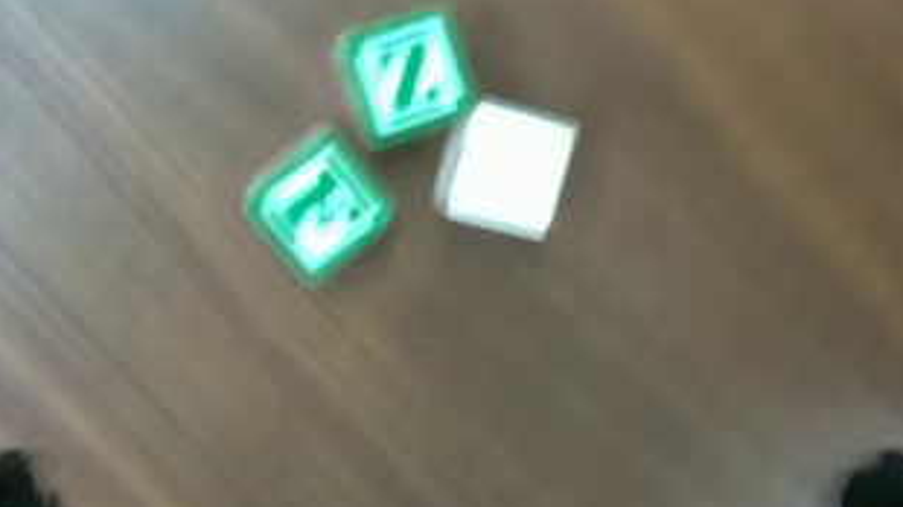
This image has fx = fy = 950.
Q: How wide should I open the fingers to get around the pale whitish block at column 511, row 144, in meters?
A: Around 0.033m across.
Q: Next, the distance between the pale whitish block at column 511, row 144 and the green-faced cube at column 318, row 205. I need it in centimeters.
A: I'd say 5.5cm.
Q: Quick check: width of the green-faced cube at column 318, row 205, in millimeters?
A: Maybe 31mm.
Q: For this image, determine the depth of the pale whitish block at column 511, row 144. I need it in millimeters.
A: I'd estimate 260mm.
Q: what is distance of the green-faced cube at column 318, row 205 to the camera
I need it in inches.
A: Its depth is about 9.9in.
